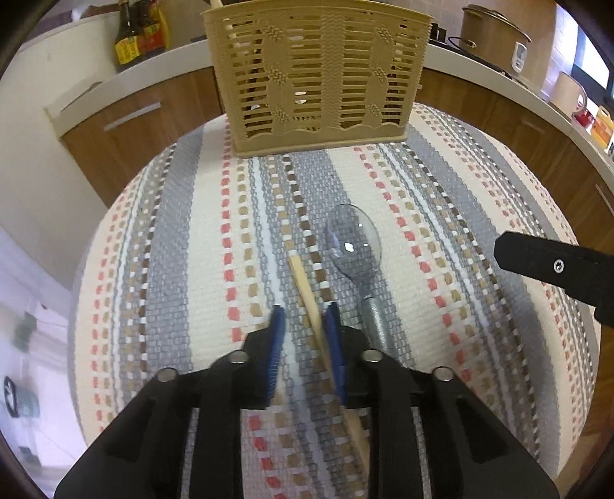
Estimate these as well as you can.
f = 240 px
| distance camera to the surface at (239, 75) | 135 mm |
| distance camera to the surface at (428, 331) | 121 mm |
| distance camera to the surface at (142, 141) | 350 mm |
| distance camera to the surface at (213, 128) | 240 mm |
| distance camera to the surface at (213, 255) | 151 mm |
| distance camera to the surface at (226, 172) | 195 mm |
